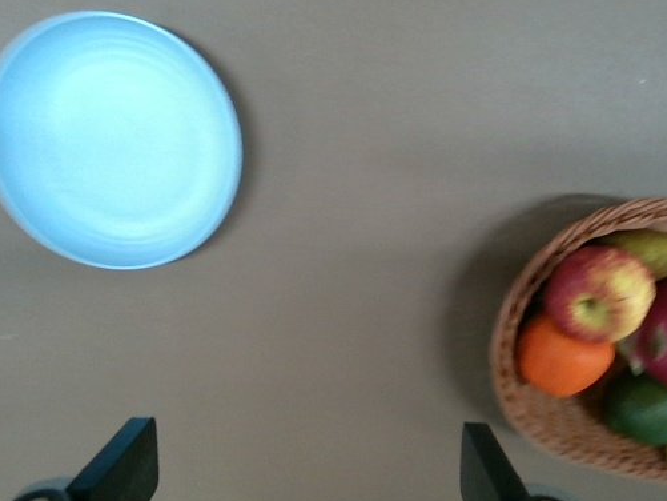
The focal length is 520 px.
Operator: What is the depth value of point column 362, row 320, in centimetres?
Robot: Roughly 47.7 cm from the viewpoint.
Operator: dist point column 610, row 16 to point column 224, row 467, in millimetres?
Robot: ~534 mm
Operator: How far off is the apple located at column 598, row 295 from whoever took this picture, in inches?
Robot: Looks like 14.2 in.
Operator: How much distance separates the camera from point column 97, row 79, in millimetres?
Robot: Somewhere near 412 mm.
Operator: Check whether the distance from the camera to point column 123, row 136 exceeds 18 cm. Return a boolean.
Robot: True
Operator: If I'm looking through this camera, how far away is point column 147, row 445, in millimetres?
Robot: It's about 145 mm away.
